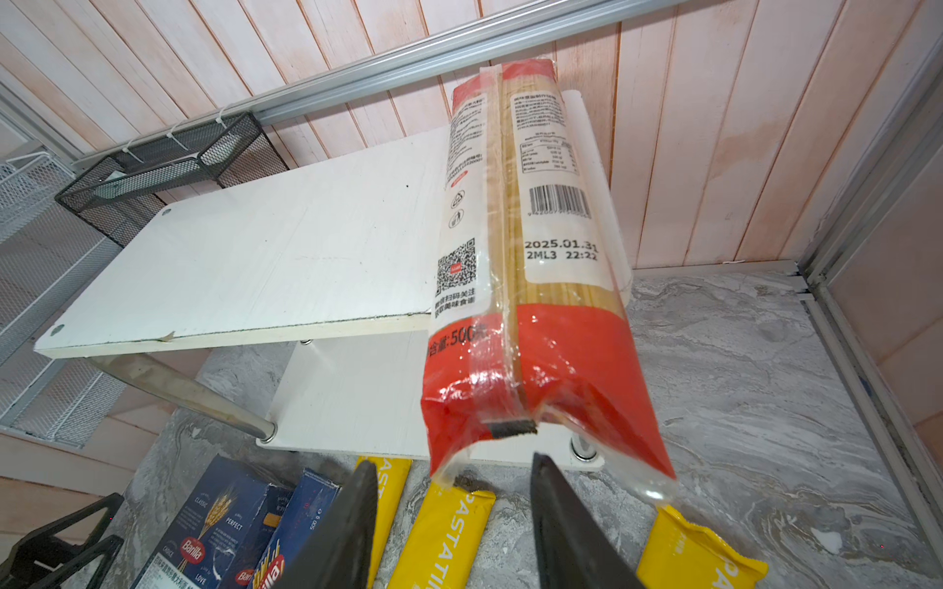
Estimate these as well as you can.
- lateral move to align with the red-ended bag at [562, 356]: right 3.7 centimetres
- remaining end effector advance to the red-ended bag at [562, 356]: 3.1 centimetres
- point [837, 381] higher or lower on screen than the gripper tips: higher
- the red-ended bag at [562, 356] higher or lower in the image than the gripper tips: higher
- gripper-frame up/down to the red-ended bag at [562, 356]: up 1.7 centimetres
